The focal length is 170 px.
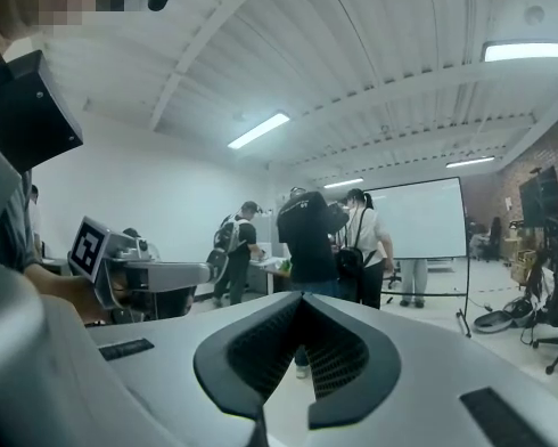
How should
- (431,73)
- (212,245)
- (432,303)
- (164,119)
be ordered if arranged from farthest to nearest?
(212,245), (164,119), (432,303), (431,73)

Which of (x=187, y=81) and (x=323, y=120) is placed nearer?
(x=187, y=81)

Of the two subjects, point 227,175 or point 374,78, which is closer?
point 374,78

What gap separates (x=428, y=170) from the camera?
13.439 ft

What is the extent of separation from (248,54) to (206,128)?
1.953 m

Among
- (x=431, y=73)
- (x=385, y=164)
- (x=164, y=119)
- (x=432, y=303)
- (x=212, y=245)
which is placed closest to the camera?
(x=431, y=73)

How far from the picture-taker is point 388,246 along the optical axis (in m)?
1.587

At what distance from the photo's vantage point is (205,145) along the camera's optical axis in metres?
3.542

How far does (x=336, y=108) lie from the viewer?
7.531ft

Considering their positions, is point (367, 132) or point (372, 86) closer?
point (372, 86)

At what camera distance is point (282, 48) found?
4.556 feet

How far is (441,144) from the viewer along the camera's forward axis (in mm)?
3003

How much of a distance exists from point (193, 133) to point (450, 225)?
480.0 cm

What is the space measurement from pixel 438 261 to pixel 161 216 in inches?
293.85

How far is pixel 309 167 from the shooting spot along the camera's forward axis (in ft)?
16.045

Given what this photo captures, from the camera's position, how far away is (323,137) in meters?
3.402

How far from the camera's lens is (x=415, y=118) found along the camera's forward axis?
7.534 feet

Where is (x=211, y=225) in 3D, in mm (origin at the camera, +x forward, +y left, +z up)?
(3673, 1452, -57)

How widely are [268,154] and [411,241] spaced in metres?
3.810

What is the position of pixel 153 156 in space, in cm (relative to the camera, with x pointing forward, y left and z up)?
(277.1, 239.1, 115.1)

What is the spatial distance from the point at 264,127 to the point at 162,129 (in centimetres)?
219.9

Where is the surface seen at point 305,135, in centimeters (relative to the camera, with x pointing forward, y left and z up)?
(335.2, -54.4, 187.8)

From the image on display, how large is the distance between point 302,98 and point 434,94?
219.9 centimetres
